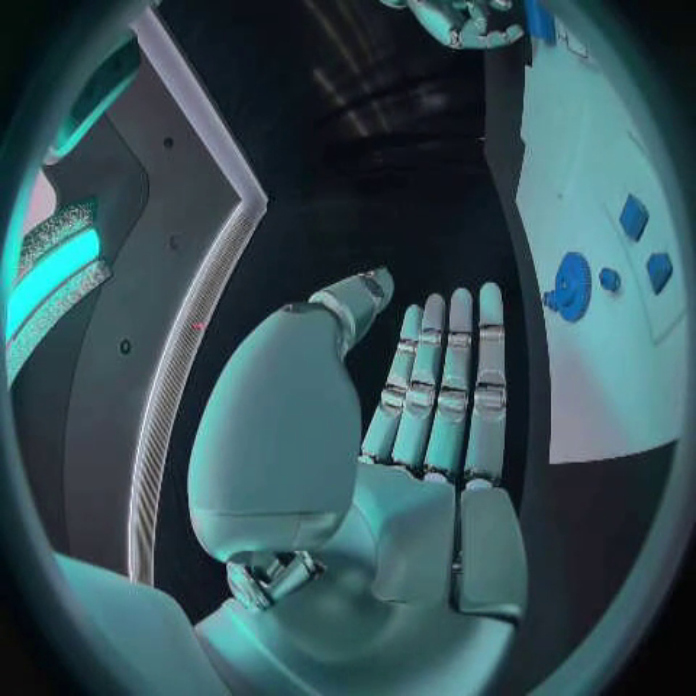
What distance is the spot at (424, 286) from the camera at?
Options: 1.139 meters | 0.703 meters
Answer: 0.703 meters
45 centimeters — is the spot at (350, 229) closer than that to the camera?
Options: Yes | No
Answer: No
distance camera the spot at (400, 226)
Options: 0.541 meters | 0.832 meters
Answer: 0.832 meters
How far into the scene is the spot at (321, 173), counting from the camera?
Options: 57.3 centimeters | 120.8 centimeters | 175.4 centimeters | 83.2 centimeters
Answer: 120.8 centimeters
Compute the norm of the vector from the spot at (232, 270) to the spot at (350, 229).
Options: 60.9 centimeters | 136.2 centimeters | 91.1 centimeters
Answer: 91.1 centimeters
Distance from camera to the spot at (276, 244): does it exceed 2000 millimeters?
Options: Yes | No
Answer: No
